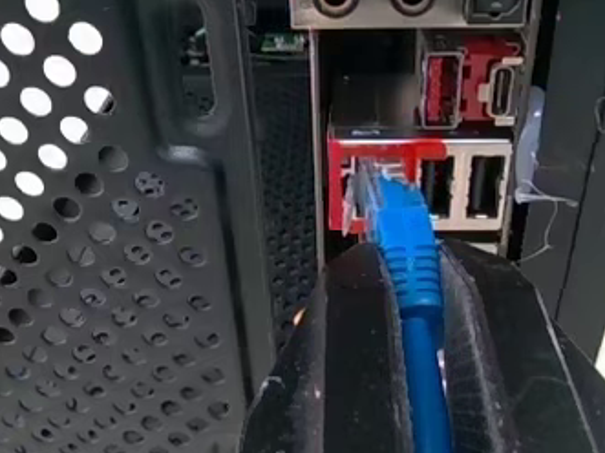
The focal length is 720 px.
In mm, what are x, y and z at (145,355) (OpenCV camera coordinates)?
(-32, 26, 151)

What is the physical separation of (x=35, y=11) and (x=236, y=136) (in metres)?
0.036

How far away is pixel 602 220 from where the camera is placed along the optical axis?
0.120m

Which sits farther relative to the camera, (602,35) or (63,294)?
(63,294)

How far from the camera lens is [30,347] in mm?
151

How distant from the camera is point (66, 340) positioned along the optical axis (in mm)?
149

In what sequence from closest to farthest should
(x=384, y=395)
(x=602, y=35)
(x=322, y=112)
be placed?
(x=384, y=395) → (x=602, y=35) → (x=322, y=112)

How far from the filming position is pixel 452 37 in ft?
0.397

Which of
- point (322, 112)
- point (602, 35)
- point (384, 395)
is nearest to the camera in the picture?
point (384, 395)

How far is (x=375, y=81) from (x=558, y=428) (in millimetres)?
88

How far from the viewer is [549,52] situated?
11.1cm

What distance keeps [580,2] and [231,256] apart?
0.242 feet

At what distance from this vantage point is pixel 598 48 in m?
0.104

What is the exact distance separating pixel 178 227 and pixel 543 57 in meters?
0.069

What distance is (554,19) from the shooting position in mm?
107

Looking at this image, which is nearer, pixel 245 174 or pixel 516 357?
pixel 516 357

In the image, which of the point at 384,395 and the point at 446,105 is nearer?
the point at 384,395

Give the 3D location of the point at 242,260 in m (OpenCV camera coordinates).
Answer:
(-0.011, 0.006, 0.136)

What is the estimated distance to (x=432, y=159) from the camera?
132mm

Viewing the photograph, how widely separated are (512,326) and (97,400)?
0.374ft

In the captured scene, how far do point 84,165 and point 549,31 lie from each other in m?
0.079

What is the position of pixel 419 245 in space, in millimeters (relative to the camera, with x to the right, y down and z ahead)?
(17, 3, 104)

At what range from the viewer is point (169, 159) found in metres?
0.122
